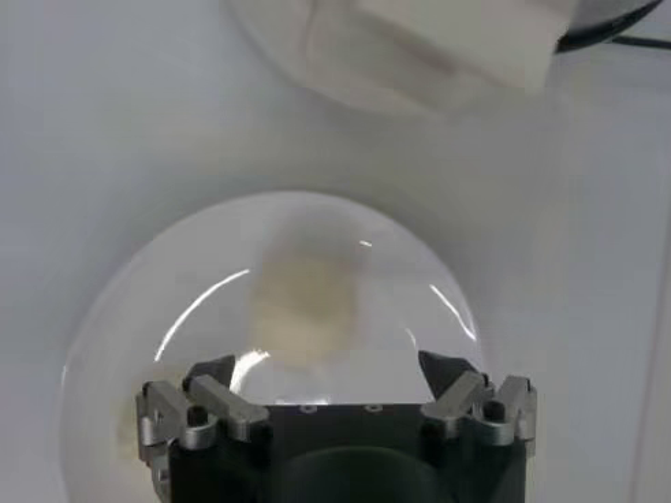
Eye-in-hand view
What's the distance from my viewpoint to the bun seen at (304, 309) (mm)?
336 mm

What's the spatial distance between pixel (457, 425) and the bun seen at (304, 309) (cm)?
19.5 cm

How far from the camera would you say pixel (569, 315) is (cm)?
41.0 cm

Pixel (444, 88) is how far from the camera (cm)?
22.2 cm

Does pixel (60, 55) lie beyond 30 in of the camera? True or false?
False

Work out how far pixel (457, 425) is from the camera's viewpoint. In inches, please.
6.0 in

